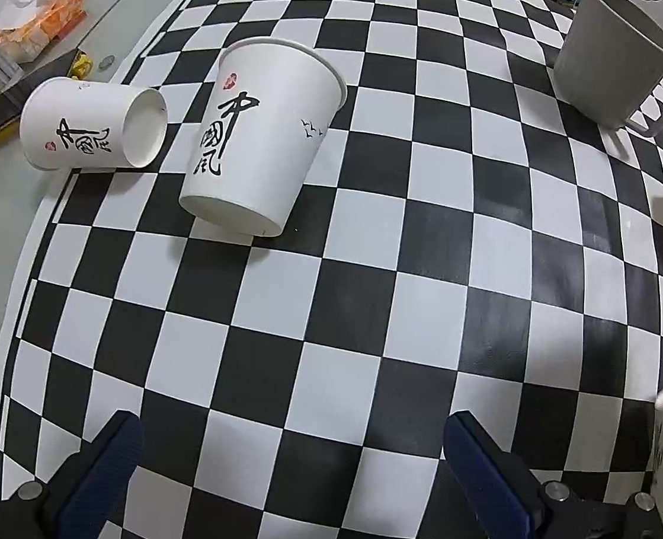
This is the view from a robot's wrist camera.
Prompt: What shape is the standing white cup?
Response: a tapered cylinder

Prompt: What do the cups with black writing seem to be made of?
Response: Paper

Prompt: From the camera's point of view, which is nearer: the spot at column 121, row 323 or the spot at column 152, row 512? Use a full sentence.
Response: In this photo, of the spot at column 121, row 323 and the spot at column 152, row 512, the one closer to the camera is the spot at column 152, row 512.

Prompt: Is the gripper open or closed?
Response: The gripper is open.

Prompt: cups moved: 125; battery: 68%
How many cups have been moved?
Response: 125 cups have been moved.

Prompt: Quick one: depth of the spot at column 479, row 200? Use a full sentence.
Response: The spot at column 479, row 200 lies at roughly 19.6 cm from the camera.

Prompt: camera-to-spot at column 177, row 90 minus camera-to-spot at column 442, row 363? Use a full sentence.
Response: The spot at column 177, row 90 is more remote from the camera than the spot at column 442, row 363 by 7.2 cm.

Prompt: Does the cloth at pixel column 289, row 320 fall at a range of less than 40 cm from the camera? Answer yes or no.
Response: Yes

